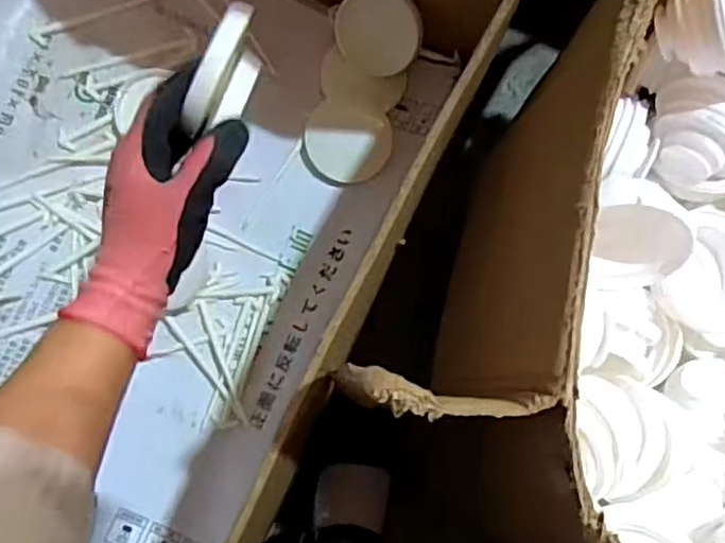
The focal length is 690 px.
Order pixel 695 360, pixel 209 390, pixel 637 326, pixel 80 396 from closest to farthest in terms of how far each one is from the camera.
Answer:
1. pixel 80 396
2. pixel 637 326
3. pixel 695 360
4. pixel 209 390

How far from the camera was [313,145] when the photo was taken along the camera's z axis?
2.181 feet

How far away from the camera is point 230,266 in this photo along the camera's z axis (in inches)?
25.93

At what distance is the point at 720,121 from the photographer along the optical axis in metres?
0.392

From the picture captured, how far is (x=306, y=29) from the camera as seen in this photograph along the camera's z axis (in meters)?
0.665

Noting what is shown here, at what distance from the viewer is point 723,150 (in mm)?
399

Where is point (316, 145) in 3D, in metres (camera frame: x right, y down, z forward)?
(-0.043, -0.120, 0.665)

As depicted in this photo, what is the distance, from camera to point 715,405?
1.440ft

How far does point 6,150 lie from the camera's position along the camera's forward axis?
66.1 centimetres

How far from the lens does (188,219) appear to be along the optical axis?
390 millimetres

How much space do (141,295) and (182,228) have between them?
4.4cm

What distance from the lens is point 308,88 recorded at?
0.673m

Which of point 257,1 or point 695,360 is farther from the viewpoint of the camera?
point 257,1

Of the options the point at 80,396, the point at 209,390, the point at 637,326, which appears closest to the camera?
the point at 80,396

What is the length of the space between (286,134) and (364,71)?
9.6 cm

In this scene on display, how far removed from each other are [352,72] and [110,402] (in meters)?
0.397

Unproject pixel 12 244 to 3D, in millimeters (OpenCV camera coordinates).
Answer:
(-326, -25, 660)

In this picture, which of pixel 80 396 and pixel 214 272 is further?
pixel 214 272

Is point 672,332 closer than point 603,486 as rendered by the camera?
No

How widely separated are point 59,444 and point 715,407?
39.2 centimetres

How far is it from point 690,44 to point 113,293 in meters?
0.341

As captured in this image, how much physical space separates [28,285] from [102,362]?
1.086 ft

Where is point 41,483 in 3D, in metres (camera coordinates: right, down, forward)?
(-0.160, 0.106, 0.353)
